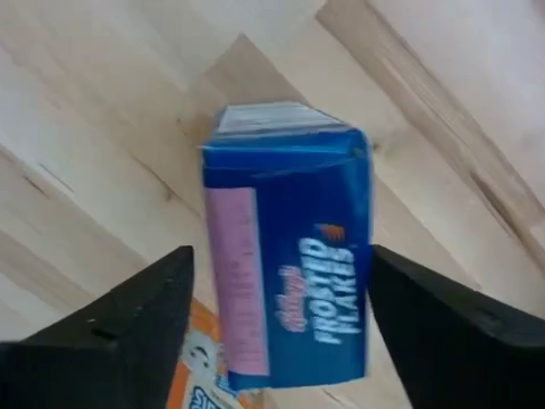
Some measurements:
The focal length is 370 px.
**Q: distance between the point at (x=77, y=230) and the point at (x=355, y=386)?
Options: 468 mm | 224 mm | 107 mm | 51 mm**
224 mm

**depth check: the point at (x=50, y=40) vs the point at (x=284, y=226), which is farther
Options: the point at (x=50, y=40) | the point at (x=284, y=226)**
the point at (x=50, y=40)

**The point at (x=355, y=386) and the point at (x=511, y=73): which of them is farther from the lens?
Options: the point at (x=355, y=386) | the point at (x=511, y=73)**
the point at (x=355, y=386)

